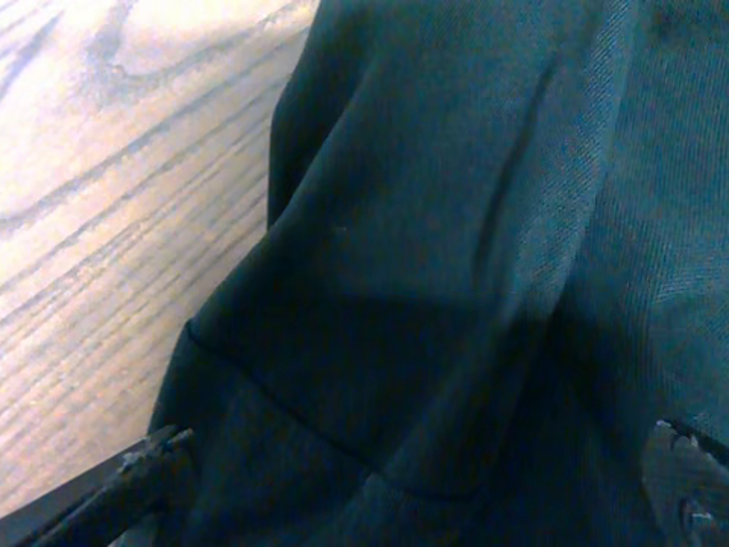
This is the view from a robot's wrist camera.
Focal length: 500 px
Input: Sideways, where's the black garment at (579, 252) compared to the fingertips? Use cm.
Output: I'd say 4.2cm to the right.
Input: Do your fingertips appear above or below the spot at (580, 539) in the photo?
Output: In the photo, the fingertips are above the spot at (580, 539).
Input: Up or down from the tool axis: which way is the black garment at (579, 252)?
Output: It's up.
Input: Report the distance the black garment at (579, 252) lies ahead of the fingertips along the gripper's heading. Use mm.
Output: 48mm ahead.
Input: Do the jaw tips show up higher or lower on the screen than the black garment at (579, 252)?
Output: The jaw tips are lower in the picture.
